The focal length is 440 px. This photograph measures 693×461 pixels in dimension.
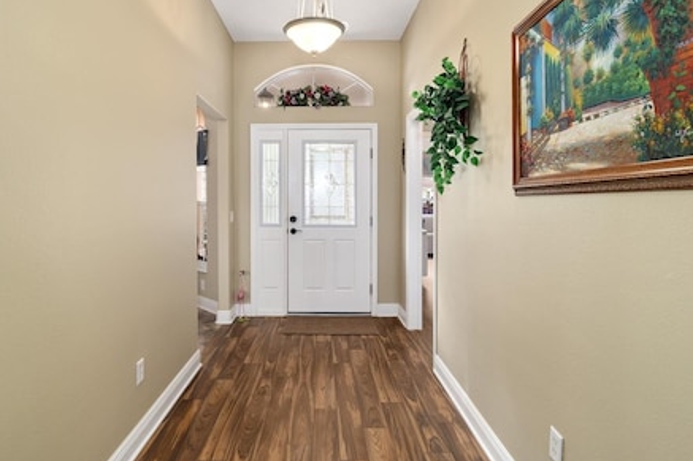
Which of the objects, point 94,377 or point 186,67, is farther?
point 186,67

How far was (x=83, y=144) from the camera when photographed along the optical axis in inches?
61.6

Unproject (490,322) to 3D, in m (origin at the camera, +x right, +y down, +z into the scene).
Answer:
(0.69, 0.44, 2.19)

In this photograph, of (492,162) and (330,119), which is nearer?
(492,162)

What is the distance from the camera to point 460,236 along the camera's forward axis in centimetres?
265

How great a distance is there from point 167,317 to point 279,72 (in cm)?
280

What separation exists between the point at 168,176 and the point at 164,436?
4.60ft

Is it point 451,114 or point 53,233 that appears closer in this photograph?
point 53,233

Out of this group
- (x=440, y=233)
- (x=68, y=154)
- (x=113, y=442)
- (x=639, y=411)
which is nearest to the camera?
(x=639, y=411)

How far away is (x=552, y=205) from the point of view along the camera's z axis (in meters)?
1.60

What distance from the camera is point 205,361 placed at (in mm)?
3279

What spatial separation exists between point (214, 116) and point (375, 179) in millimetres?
1698

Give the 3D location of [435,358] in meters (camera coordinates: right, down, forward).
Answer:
(0.61, 0.88, 3.14)

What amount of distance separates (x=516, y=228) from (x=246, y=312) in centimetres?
325

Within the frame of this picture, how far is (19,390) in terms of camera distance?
1260 mm

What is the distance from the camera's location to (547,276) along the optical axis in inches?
64.7

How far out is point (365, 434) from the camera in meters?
2.32

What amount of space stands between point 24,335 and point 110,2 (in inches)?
53.5

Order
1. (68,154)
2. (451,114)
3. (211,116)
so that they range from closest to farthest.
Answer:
(68,154) → (451,114) → (211,116)

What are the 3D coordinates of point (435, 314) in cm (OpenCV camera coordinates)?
(62, 59, 320)

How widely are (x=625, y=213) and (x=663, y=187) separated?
6.1 inches

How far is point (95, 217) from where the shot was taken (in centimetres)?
167

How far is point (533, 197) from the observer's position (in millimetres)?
1749
